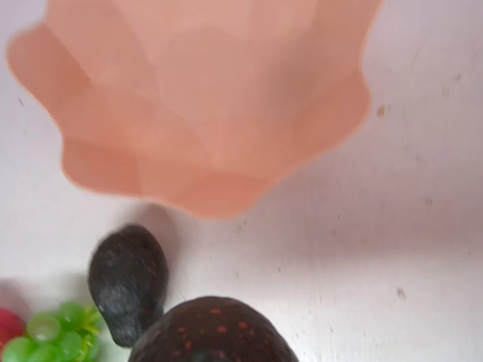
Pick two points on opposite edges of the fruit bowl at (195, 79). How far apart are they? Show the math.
Actual span: about 22.4 cm
Opposite edges: (32, 95), (369, 95)
Span in pixels = 369 - 32 = 337 px
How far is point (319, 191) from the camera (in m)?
0.229
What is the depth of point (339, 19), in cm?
19.5
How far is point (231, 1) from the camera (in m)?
0.236
